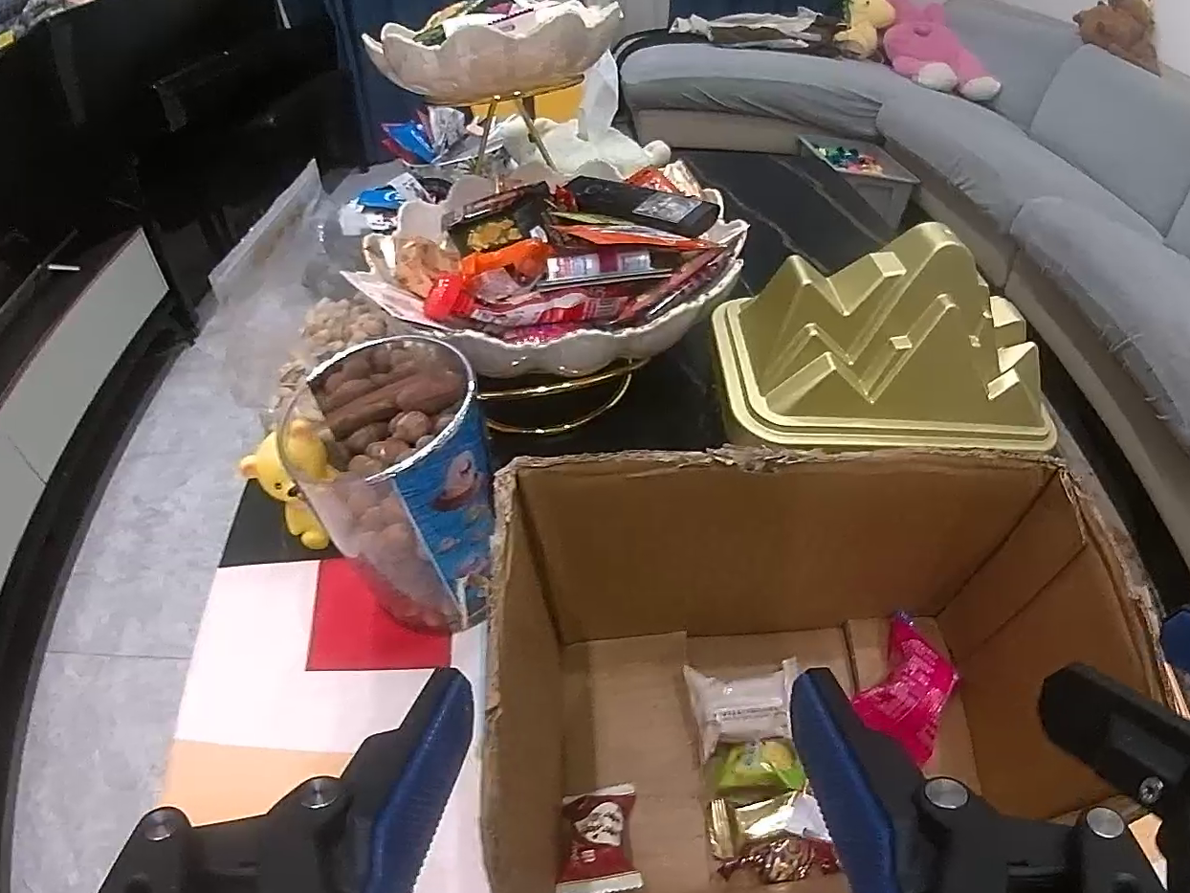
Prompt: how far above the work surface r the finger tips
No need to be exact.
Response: The drop is 18 cm.

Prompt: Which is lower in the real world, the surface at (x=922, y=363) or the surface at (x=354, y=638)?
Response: It's the surface at (x=354, y=638).

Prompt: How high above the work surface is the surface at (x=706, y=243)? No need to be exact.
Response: It's 11 cm up.

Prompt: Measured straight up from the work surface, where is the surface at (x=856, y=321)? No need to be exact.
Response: Its height is 14 cm.

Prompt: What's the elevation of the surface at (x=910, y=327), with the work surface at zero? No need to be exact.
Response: Its height is 15 cm.

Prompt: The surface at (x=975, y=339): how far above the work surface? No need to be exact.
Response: Its height is 15 cm.

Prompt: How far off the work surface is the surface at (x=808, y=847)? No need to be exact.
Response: Its height is 2 cm.

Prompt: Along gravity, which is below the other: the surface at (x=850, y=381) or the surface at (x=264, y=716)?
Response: It's the surface at (x=264, y=716).

